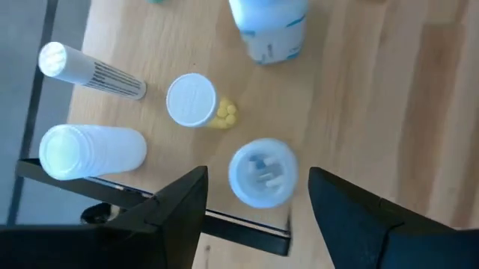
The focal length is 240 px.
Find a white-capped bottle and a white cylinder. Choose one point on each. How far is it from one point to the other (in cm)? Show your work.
White-capped bottle: at (270, 19), depth ≈ 11.3 cm
White cylinder: at (65, 64), depth ≈ 12.2 cm
Difference across the image ≈ 10.5 cm
Depth difference = 12.2 - 11.3 = 0.9 cm
Total distance = sqrt(difference across the image^2 + depth difference^2) = sqrt(10.5^2 + 0.9^2) = 10.5 cm
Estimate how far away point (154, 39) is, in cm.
19.1
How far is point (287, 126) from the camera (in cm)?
16.8
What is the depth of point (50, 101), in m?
1.42
